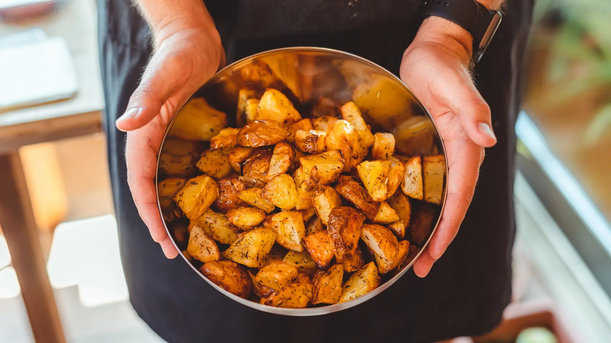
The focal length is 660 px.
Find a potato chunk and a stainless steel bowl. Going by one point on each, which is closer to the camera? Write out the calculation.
Potato chunk: at (344, 231), depth ≈ 47.5 cm
Stainless steel bowl: at (332, 86), depth ≈ 54.4 cm
Depths: 47.5 < 54.4
Closer to the camera: potato chunk
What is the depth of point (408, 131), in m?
0.522
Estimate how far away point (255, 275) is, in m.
0.493
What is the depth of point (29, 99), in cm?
70.1
